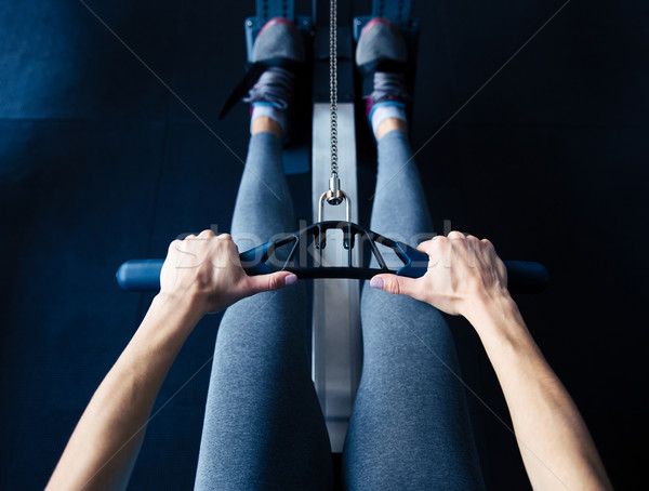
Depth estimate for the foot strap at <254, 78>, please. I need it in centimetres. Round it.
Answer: 100 centimetres
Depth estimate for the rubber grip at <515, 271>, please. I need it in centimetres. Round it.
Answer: 58 centimetres
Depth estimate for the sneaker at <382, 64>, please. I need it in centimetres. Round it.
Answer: 99 centimetres
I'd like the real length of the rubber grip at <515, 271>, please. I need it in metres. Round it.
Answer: 0.16 metres
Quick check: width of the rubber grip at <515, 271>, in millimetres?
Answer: 30 millimetres
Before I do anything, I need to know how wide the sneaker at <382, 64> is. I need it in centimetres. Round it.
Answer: 9 centimetres
